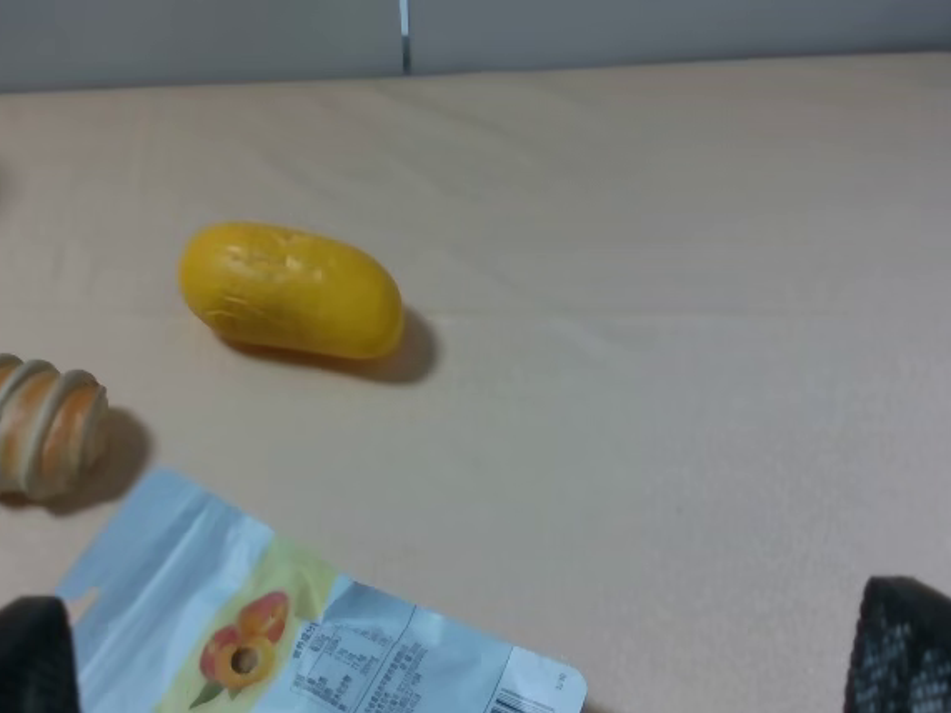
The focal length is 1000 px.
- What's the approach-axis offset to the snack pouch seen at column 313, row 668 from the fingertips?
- Looks like 198mm.
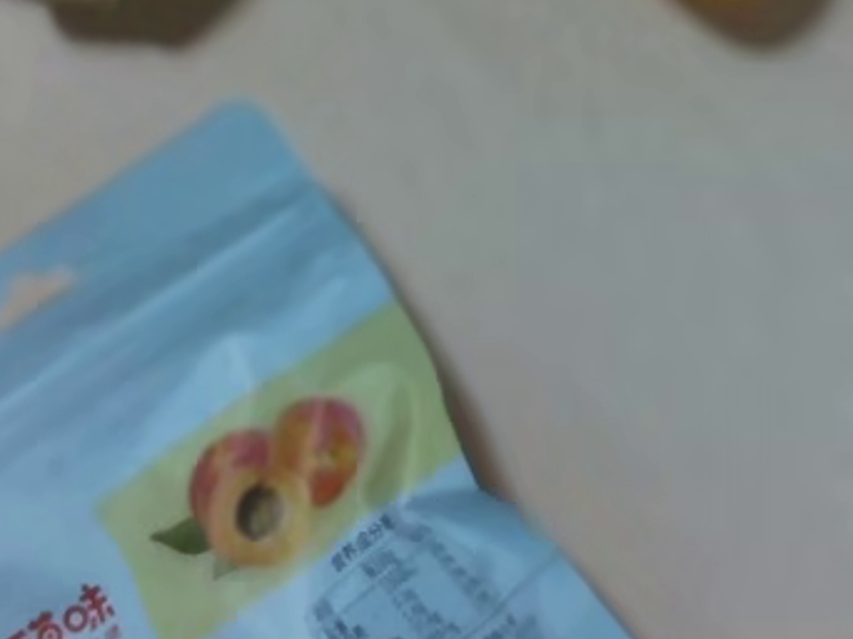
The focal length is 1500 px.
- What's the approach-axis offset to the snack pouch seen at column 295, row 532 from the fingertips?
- Looks like 174mm.
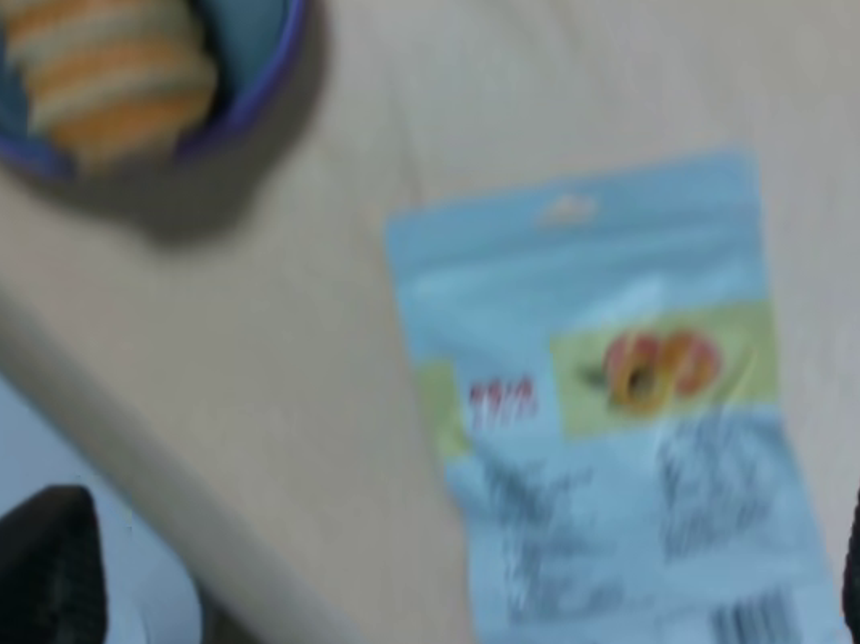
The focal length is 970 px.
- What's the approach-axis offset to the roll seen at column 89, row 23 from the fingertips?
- Looks like 206mm.
